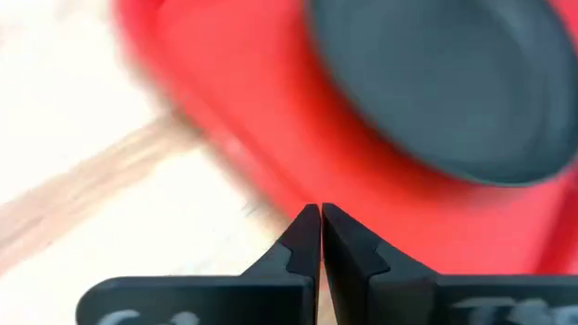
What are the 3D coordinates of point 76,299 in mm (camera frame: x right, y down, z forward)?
(-94, 61, 132)

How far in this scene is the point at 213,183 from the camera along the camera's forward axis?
164mm

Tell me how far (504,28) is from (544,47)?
0.037 meters

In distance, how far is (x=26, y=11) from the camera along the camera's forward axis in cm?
16.9

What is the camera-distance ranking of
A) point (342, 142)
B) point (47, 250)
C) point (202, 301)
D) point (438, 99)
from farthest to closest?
point (438, 99) → point (342, 142) → point (47, 250) → point (202, 301)

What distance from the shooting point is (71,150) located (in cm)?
15.1

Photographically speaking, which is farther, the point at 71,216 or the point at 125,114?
the point at 125,114

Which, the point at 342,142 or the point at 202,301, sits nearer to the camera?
the point at 202,301

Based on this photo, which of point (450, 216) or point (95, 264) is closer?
point (95, 264)

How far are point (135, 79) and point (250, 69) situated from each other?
0.223 ft

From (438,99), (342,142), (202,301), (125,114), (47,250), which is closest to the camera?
(202,301)

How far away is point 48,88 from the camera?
15.8cm

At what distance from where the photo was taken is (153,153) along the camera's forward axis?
6.34 inches

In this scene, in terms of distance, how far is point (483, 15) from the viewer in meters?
0.258

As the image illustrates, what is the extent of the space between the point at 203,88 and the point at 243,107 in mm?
26

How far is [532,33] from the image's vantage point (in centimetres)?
25.8

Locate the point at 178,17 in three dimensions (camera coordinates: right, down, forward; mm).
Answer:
(-71, -93, 192)

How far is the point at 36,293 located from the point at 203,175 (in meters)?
0.087

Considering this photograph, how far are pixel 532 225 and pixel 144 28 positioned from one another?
298 millimetres

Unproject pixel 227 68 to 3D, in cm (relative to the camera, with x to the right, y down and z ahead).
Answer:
(-3.9, -5.9, 19.0)

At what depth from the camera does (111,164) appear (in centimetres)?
15.4

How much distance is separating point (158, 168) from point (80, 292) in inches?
2.57

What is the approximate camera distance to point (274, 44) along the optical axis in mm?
206
